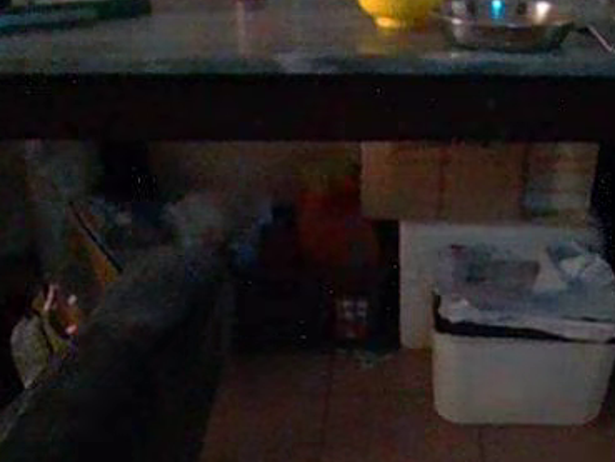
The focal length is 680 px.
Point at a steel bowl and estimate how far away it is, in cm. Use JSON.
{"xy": [540, 29], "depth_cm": 63.7}
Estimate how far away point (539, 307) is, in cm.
105.1
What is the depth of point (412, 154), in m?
1.166
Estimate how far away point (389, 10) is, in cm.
72.9
